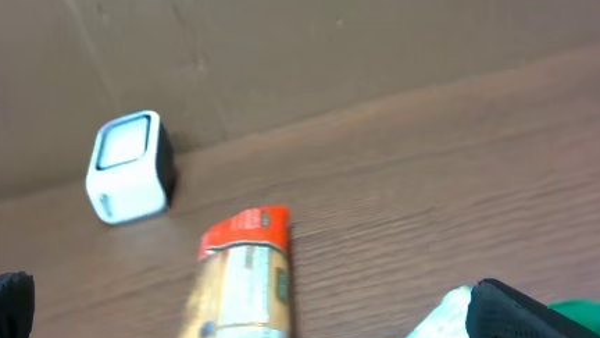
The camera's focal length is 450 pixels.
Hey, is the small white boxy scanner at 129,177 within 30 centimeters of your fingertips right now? No
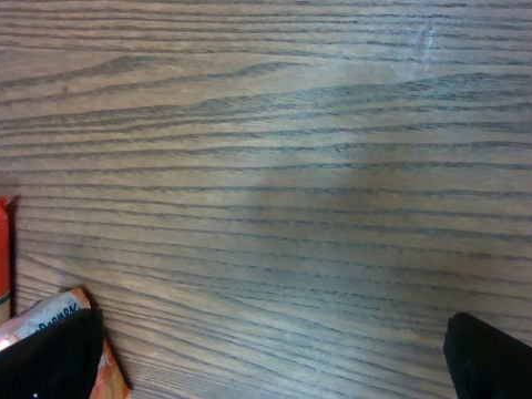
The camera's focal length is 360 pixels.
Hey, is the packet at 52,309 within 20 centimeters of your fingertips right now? Yes
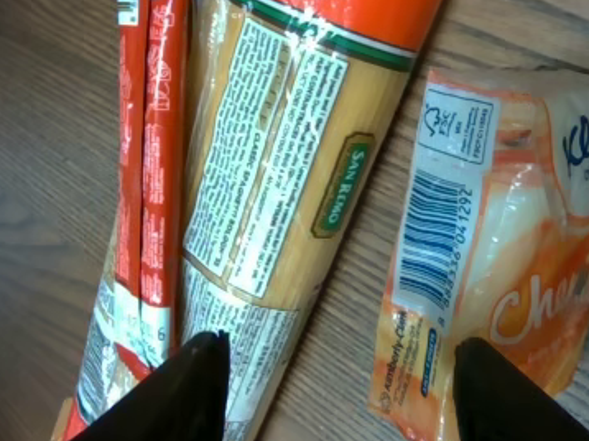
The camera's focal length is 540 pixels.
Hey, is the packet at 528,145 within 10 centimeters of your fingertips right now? Yes
